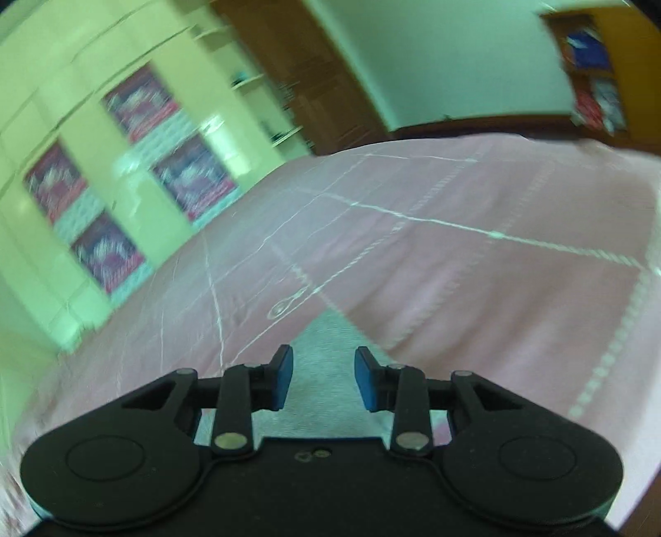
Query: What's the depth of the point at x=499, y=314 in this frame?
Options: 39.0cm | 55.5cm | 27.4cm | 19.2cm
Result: 19.2cm
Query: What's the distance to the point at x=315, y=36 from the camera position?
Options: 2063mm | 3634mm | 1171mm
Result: 2063mm
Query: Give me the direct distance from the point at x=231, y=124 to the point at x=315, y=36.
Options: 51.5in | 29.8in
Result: 51.5in
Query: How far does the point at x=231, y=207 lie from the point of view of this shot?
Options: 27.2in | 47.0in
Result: 47.0in
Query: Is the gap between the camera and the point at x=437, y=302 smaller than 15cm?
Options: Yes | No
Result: No
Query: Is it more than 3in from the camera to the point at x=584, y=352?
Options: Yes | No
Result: Yes
